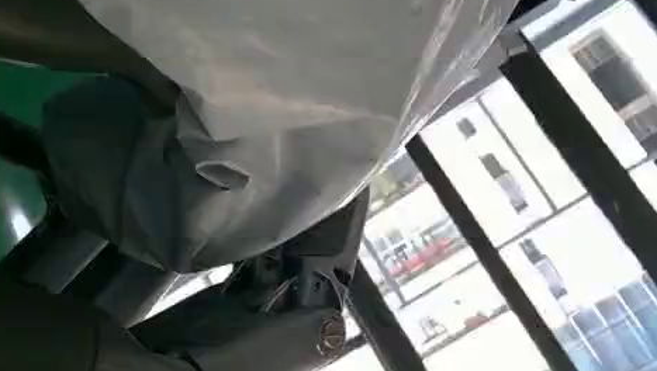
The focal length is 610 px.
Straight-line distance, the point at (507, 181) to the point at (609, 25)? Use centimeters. It's about 76.6 centimeters.
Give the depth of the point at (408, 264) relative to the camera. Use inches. I'd estimate 106.7 inches.
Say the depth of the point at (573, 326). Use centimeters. Roughly 253.6 centimeters.
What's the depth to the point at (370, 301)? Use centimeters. Looks like 265.6 centimeters.
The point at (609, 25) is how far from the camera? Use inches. Maybe 102.7 inches.
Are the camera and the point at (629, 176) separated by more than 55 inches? Yes
